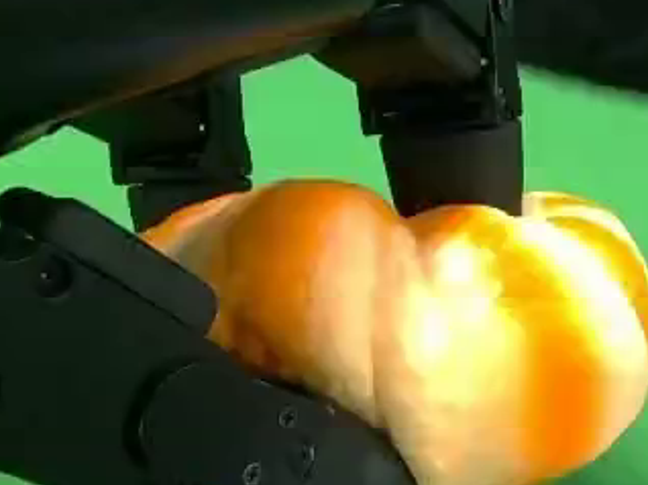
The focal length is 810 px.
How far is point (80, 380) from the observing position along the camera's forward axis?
0.086 meters

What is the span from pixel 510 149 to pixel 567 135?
0.836ft

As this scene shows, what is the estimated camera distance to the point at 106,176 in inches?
12.87

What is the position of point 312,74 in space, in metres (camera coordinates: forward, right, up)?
(0.445, -0.006, 0.093)

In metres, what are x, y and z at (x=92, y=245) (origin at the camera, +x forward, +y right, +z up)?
(0.090, -0.025, 0.000)

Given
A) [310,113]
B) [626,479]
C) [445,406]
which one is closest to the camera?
[445,406]

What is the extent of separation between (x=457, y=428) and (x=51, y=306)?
0.062 meters

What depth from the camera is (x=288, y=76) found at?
0.440m

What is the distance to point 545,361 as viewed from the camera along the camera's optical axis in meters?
0.123

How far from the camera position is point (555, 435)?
12.6cm

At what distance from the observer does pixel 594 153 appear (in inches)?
14.07

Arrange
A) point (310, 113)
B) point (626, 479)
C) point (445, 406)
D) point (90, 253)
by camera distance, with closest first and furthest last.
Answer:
1. point (90, 253)
2. point (445, 406)
3. point (626, 479)
4. point (310, 113)

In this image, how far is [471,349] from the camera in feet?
0.389

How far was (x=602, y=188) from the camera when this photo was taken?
0.325 metres

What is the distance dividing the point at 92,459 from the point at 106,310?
0.016 metres

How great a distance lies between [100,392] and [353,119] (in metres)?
0.312

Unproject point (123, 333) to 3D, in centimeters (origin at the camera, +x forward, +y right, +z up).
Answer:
(8.9, -2.2, -1.0)

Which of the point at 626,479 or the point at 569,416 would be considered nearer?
the point at 569,416

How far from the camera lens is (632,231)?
29.4cm

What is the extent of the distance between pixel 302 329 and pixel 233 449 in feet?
0.073

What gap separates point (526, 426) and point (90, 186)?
236 millimetres
